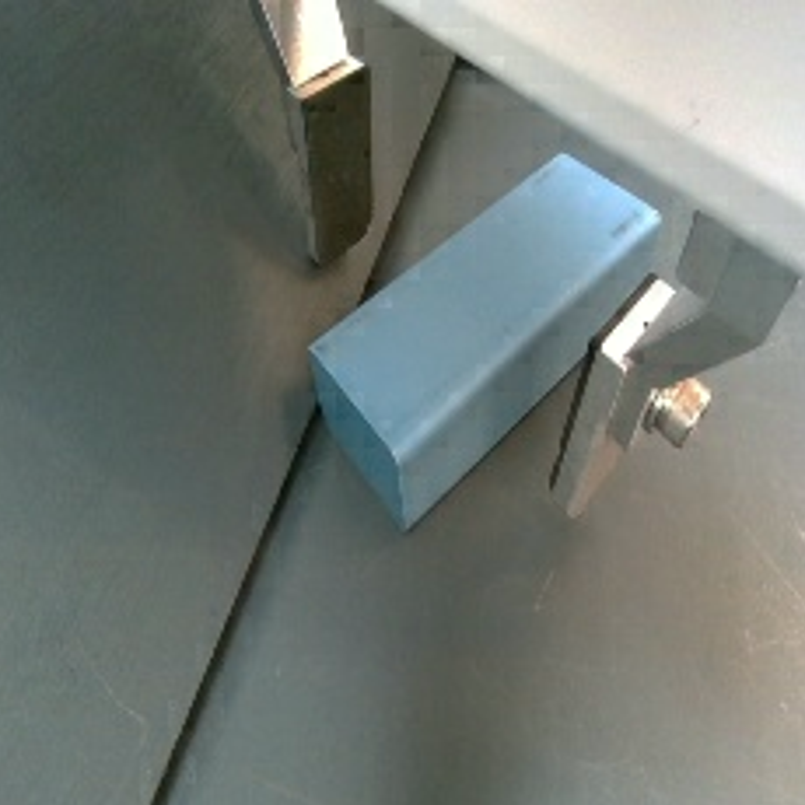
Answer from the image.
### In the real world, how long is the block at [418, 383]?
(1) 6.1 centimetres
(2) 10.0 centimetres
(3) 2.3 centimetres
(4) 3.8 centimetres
2

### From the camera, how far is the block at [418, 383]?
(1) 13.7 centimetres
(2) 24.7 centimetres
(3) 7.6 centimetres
1

